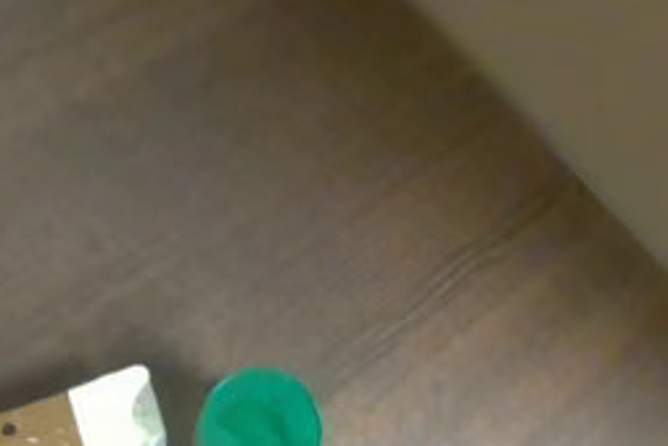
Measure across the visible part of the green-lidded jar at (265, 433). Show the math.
Actual size ≈ 6.7 cm
Edges: (195, 440), (321, 429)
Size in the image = √((321 − 195)² + (440 − 429)²) = 126 px
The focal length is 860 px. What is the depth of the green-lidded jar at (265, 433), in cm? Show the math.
Distance = focal length × actual size / size in the image = 860 × 6.7 / 126 = 45.7 cm
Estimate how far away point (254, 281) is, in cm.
57.5
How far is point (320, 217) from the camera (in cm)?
60.7
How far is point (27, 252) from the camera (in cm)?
55.4
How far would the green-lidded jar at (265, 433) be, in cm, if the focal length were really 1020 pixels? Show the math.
Distance = focal length × actual size / size in the image = 1020 × 6.7 / 126 = 54.2 cm
